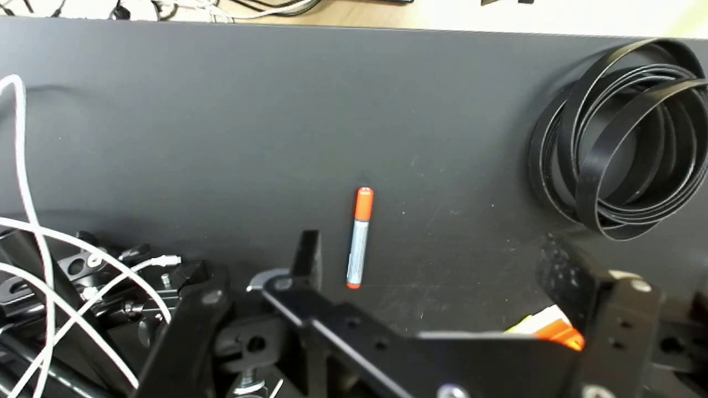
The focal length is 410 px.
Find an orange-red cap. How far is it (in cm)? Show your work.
Position in the image: (365, 194)
Edges: (362, 220), (366, 187)
Apparent span = √((366 − 362)² + (220 − 187)²) = 33 px
True span ≈ 4.1 cm
Distance = focal length × true span ÷ apparent span = 410 × 4.1 ÷ 33 = 50.9 cm
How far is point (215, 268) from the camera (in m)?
0.49
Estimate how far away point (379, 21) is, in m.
1.22
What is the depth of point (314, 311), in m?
0.10
